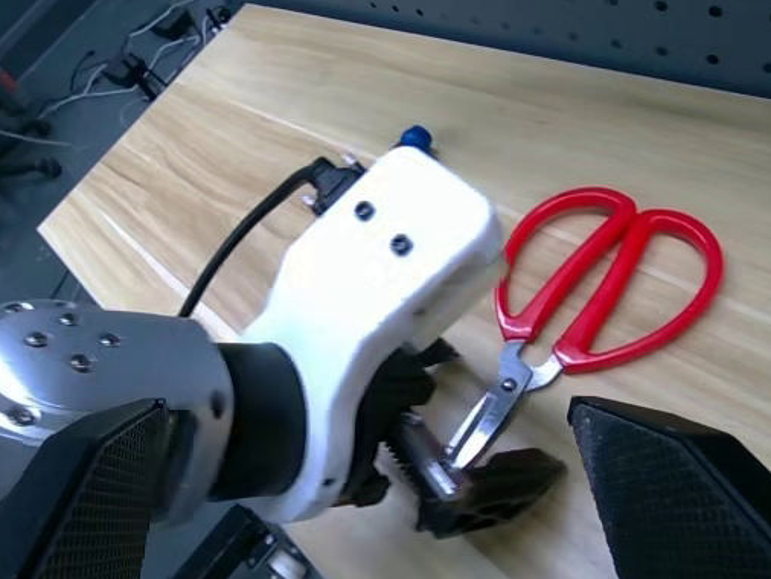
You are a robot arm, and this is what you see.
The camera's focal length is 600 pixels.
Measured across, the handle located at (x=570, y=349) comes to 1.5 inches.
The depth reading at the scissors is 10.8 inches.
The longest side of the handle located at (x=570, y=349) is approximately 3.0 inches.
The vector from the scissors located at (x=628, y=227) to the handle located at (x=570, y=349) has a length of 2.7 inches.
